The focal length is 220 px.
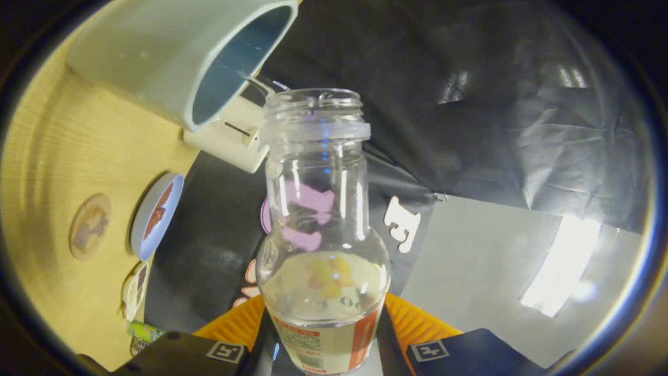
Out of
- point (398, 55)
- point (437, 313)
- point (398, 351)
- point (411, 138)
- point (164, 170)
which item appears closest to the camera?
point (398, 351)

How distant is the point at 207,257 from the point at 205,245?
5.7 centimetres

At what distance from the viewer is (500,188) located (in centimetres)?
100.2

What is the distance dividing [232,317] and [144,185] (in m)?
0.339

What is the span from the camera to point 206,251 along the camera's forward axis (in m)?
0.734

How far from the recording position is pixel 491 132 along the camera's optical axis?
2.333 ft

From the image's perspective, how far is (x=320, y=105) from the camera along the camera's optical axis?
0.077 metres

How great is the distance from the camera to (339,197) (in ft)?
0.278

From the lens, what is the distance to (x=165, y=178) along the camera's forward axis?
0.340 m

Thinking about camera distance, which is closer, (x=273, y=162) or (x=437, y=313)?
(x=273, y=162)

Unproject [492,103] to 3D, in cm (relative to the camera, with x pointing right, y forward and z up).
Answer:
(55.0, 58.3, 35.0)

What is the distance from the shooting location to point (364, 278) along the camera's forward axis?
0.084 metres

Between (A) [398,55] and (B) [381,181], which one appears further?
(B) [381,181]

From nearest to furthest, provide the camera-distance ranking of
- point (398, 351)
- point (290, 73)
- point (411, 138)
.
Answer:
point (398, 351)
point (290, 73)
point (411, 138)

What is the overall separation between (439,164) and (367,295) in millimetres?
1235

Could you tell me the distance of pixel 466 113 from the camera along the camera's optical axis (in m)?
0.703

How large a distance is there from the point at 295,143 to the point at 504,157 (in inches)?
41.55

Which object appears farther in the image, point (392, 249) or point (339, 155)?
point (392, 249)

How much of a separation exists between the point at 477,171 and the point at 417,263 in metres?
1.061

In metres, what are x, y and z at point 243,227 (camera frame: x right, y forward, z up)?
(-0.366, 0.834, -0.178)

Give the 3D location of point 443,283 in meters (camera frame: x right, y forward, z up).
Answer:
(0.849, 1.415, -0.826)

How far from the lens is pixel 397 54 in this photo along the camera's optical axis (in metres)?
0.587

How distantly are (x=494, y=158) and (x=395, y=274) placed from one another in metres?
1.029
